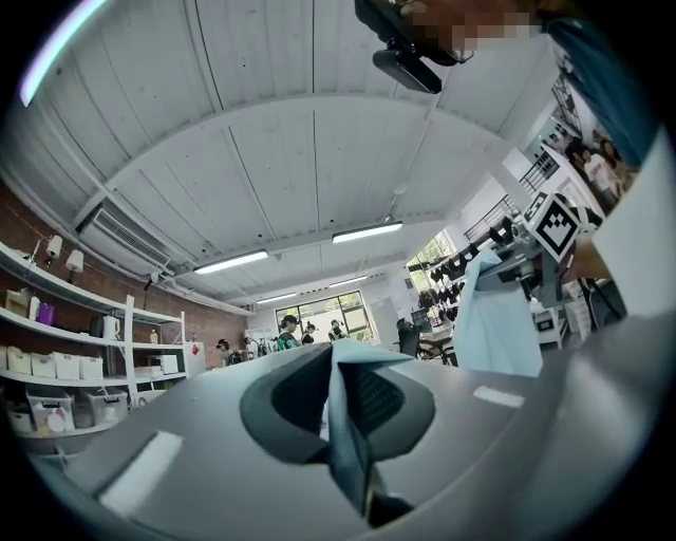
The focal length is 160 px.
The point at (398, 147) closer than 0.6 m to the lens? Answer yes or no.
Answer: No
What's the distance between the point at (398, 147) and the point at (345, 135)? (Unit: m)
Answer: About 0.68 m
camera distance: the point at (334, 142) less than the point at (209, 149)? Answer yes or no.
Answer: No
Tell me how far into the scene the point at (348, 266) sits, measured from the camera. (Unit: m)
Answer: About 4.49 m
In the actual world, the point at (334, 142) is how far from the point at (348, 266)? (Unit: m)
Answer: About 3.38 m
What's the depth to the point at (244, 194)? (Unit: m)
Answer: About 1.61 m
